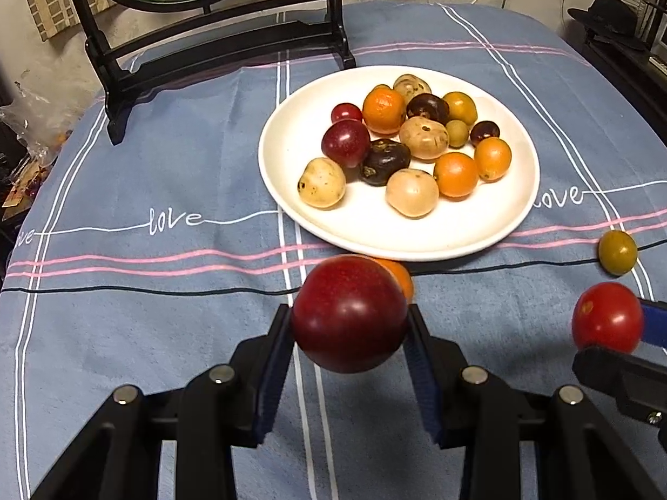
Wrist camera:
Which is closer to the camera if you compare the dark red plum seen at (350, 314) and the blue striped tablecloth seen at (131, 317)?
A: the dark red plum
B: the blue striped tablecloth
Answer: A
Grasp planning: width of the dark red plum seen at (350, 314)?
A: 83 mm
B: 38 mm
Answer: B
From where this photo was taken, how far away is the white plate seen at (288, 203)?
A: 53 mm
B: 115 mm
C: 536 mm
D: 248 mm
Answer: D
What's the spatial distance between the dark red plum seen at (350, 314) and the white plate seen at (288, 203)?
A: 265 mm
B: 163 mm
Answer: B
